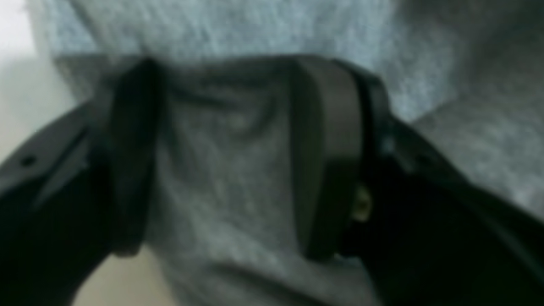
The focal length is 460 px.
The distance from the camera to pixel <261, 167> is 11 centimetres.
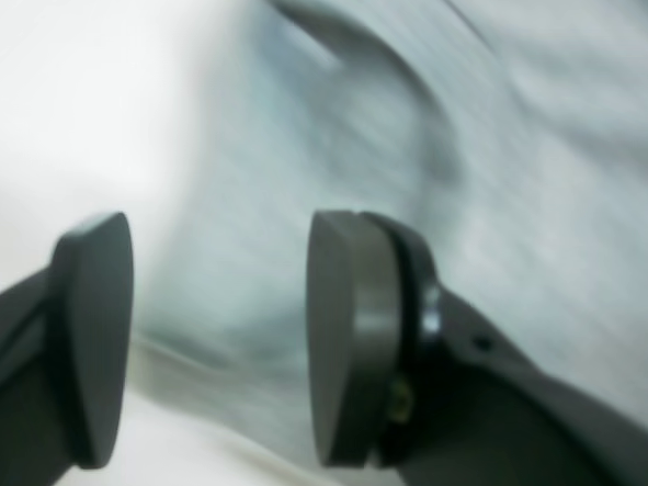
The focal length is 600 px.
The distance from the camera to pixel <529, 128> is 23 centimetres.
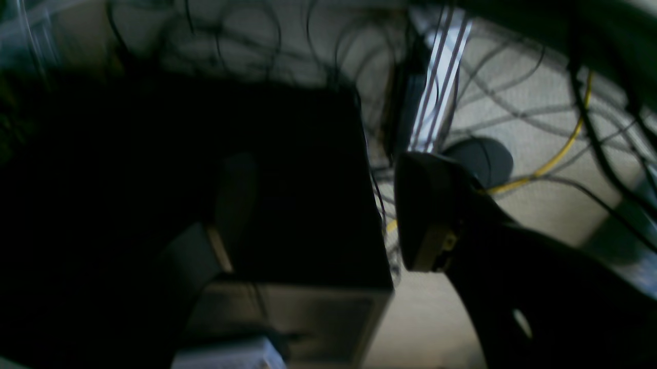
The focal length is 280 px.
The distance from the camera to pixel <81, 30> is 45 centimetres.
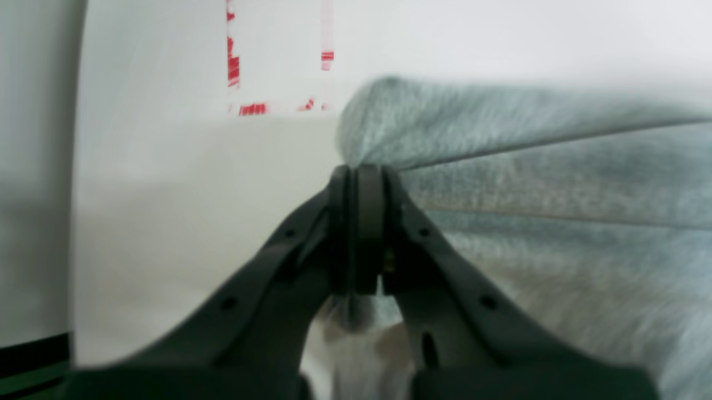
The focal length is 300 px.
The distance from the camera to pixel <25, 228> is 30 centimetres.
